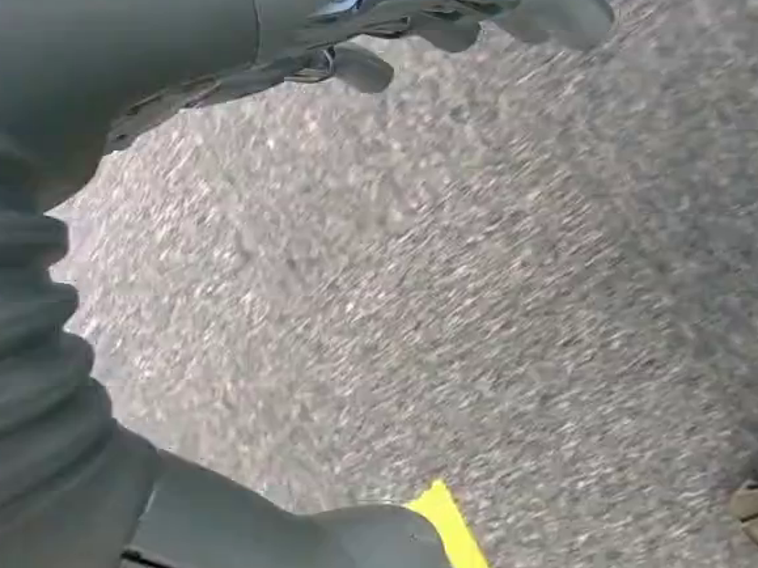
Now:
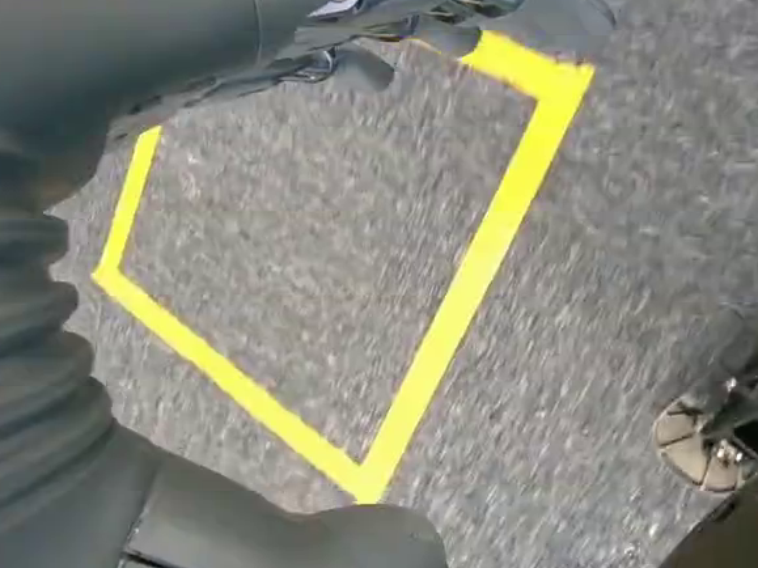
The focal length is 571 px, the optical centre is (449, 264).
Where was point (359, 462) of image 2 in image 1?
hidden
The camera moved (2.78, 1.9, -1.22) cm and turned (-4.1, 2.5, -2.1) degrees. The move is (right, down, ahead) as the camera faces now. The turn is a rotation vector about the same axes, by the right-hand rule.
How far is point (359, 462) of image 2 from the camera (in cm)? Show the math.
Match in image 1: hidden, so can't triangulate
Estimated depth ≈ 43.7 cm
